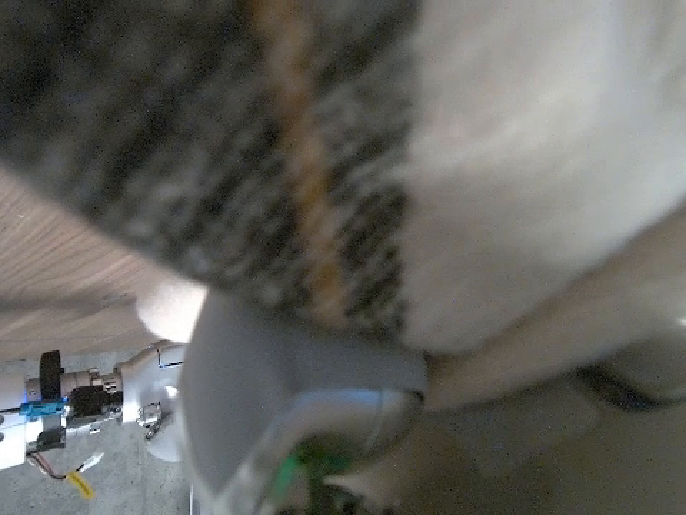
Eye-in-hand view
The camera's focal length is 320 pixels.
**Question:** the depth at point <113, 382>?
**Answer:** About 12 inches

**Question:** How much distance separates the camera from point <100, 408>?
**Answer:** About 11 inches

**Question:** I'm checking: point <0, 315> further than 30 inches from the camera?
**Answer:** No

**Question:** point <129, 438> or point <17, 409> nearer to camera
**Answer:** Point <17, 409>

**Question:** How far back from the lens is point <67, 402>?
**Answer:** About 10 inches

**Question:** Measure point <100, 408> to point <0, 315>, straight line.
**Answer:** About 7 inches

